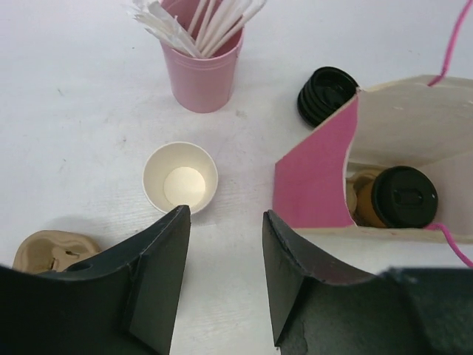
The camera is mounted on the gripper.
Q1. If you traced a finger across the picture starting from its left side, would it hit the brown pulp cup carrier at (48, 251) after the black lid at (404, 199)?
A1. no

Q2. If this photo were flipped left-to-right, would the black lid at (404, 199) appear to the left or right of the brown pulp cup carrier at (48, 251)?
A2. left

